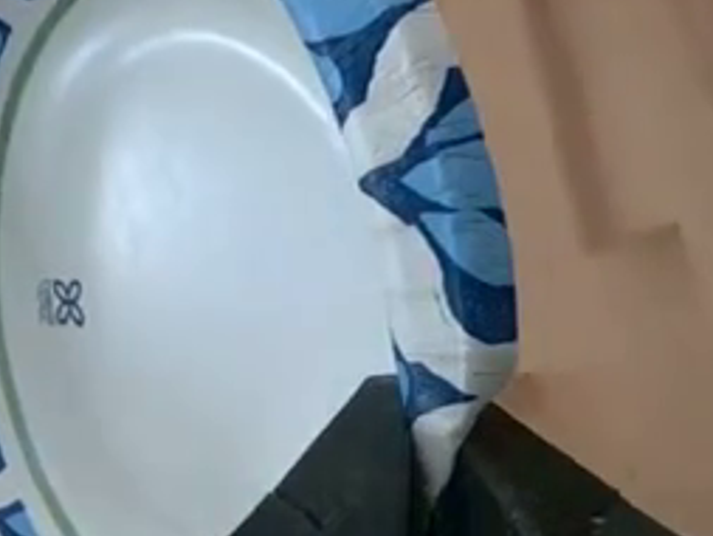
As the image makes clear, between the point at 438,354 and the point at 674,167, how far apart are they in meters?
0.345

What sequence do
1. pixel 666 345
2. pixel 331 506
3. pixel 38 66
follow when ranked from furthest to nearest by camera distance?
pixel 666 345 → pixel 38 66 → pixel 331 506

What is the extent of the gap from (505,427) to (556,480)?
0.013 meters

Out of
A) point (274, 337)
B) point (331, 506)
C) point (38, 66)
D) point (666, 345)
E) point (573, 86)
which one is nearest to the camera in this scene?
point (331, 506)

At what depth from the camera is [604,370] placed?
15.51 inches

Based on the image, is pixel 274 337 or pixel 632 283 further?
pixel 632 283

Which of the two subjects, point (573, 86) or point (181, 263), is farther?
point (573, 86)

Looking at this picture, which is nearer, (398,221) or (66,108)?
(398,221)

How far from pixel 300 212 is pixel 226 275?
0.022 meters

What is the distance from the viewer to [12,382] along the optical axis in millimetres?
190

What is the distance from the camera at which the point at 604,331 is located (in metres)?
0.400

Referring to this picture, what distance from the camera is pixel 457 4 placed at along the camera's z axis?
0.518m

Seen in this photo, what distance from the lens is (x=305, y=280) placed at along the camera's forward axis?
144 mm

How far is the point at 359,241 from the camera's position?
5.30 inches

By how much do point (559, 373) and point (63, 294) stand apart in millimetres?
271

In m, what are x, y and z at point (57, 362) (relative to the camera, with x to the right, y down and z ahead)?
(-0.061, 0.019, 0.185)

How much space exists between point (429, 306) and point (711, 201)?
33.3cm

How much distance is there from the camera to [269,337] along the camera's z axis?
152mm

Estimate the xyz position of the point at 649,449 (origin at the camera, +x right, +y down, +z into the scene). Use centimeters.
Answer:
(11.8, 7.3, 37.1)

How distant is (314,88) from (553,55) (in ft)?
1.165

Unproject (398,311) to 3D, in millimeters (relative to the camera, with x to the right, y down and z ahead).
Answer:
(4, 4, 92)

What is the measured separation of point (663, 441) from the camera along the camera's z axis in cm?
36.9

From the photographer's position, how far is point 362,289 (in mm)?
136
